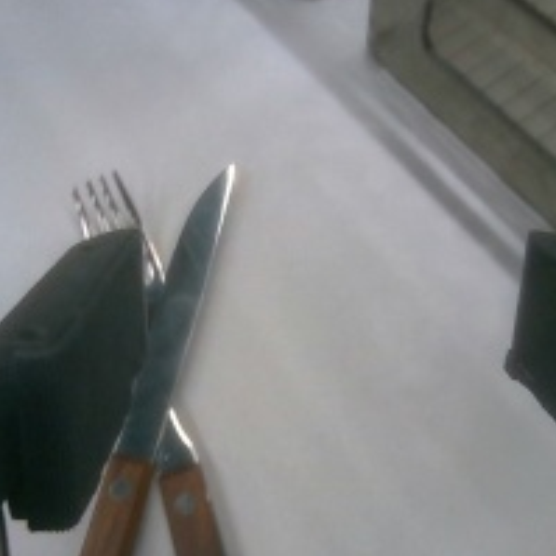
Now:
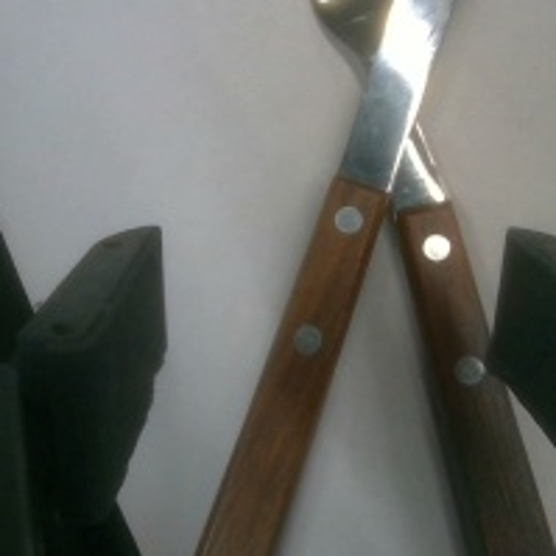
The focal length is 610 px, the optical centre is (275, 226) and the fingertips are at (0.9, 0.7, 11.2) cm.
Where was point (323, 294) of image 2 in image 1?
[101, 551]
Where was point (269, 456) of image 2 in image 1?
out of view
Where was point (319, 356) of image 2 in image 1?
out of view
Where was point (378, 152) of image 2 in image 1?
[145, 430]
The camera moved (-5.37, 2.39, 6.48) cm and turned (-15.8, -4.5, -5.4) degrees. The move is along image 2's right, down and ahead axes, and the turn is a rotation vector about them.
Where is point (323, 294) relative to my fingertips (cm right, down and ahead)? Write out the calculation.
In image 1: (101, 551)
Lens distortion: small
Corrected for the turn = (101, 551) rotated by (15.8, 4.5, 5.4) degrees = (147, 341)
Parallax in x = 147 - 323 = -176 px
Pixels from centre = 147 - 275 = -128 px
Depth = (focal length · move right - pixels from centre · move ahead) / parallax = (610 · (-5.37) - (-128) · 6.48) / (-176) = (-3275.7 - (-829.44)) / (-176) = -2446.26 / (-176) = 13.9 cm
Right of the camera = (x - centre x) · depth / focal length = (323 - 275) · 13.9 / 610 = 1.1 cm
Down from the camera = (y - centre y) · depth / focal length = (294 - 226) · 13.9 / 610 = 1.5 cm
Offset = (right, down, depth) - fingertips = (1.1, 1.5, 13.9) - (0.9, 0.7, 11.2) = (0.2, 0.8, 2.7) cm
Between the fingers? no
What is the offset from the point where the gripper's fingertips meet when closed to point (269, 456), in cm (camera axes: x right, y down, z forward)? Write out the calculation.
In image 1: out of view, so can't triangulate
Depth by eye ≈ 13.2 cm
Right of the camera = (x - centre x) · depth / focal length = (269 - 275) · 13.2 / 610 = -0.1 cm
Down from the camera = (y - centre y) · depth / focal length = (456 - 226) · 13.2 / 610 = 5.0 cm
Offset = (right, down, depth) - fingertips = (-0.1, 5.0, 13.2) - (0.9, 0.7, 11.2) = (-1.0, 4.3, 2.0) cm
Between the fingers? no
